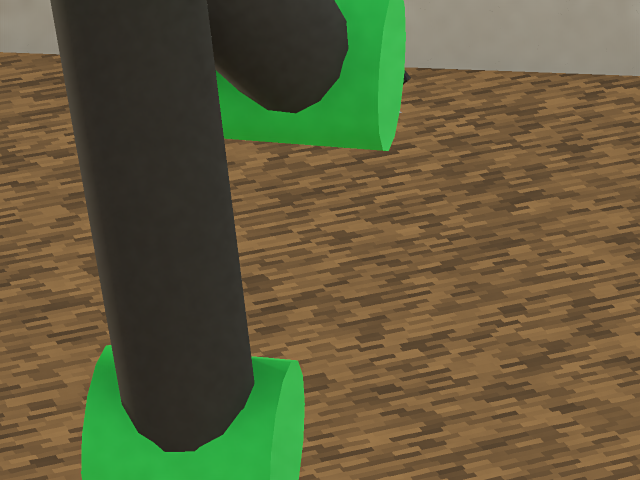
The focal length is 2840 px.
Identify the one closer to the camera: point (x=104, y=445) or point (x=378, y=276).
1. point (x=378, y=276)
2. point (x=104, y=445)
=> 2.
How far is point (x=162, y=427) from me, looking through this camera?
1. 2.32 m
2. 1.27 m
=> 2.
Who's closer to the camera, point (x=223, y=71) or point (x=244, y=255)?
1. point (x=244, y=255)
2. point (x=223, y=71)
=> 2.
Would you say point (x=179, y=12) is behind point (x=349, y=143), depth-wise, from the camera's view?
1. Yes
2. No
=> 2.
